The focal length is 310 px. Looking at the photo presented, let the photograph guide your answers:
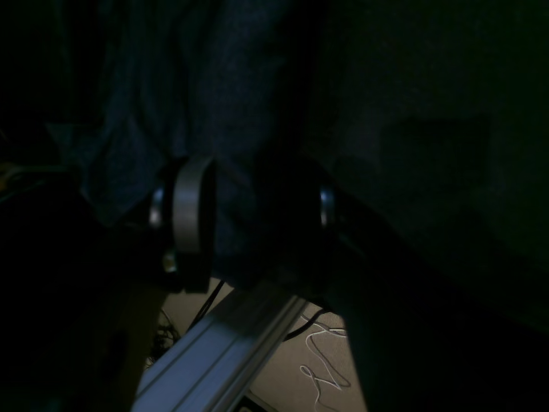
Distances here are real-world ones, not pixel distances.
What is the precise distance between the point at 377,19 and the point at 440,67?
1.37 inches

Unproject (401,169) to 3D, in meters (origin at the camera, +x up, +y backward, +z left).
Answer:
(0.018, -0.162, -0.063)

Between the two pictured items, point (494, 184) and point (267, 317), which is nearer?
point (494, 184)

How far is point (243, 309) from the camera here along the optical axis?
31.6cm

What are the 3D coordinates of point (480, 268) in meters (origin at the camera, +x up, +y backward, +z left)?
(-0.030, -0.161, -0.100)

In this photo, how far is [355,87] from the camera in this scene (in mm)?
158

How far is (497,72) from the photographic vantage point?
0.430ft

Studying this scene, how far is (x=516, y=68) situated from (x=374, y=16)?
6.1 centimetres

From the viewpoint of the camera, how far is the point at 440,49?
137 millimetres

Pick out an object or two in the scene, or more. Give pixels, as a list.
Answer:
- shirt (227, 143)

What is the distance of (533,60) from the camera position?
125 millimetres

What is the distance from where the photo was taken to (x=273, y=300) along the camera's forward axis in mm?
333

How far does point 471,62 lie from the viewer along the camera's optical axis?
134 millimetres

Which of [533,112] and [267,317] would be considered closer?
[533,112]

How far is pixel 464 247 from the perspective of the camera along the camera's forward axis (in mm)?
161

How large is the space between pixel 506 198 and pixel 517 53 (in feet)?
0.195

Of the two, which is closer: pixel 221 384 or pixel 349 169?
pixel 349 169

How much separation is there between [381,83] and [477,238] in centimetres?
8.7
